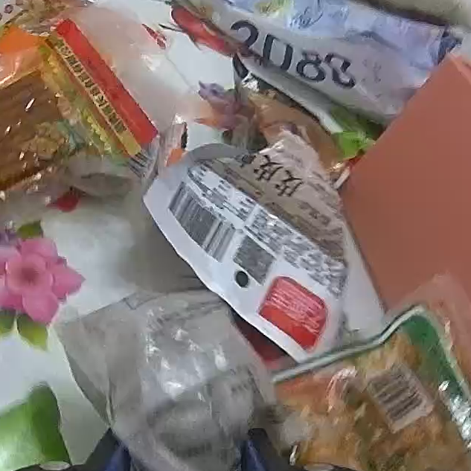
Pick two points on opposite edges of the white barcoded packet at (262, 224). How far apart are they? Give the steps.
True size ≈ 10.3 cm
Edge pixels: (197, 149), (342, 318)
Apparent size = √((342 − 197)² + (318 − 149)²) = 223 px
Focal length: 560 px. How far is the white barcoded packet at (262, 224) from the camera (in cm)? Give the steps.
Depth = focal length × true size ÷ apparent size = 560 × 10.3 ÷ 223 = 25.9 cm
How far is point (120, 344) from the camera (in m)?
0.151
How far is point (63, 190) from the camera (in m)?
0.219
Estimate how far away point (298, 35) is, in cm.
33.9
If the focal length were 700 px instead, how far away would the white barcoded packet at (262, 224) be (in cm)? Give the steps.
Depth = focal length × true size ÷ apparent size = 700 × 10.3 ÷ 223 = 32.3 cm
